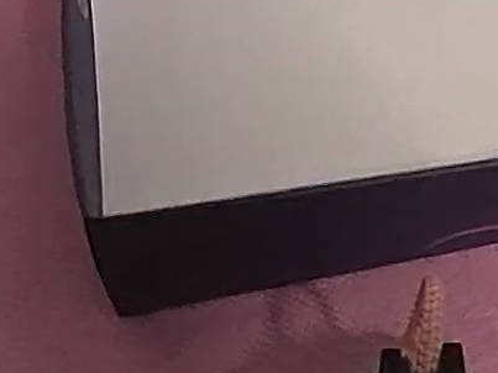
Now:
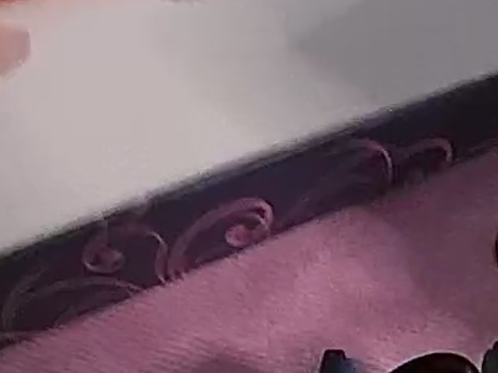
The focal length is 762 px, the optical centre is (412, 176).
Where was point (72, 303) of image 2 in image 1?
out of view
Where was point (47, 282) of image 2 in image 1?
out of view
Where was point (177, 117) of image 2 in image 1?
out of view
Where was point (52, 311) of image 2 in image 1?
out of view
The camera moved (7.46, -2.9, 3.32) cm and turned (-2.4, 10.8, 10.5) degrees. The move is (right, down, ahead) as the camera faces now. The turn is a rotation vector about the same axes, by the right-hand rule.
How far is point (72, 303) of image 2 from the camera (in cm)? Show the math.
In image 1: out of view, so can't triangulate
Estimated depth ≈ 14.0 cm
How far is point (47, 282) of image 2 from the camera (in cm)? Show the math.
In image 1: out of view, so can't triangulate
Estimated depth ≈ 13.1 cm
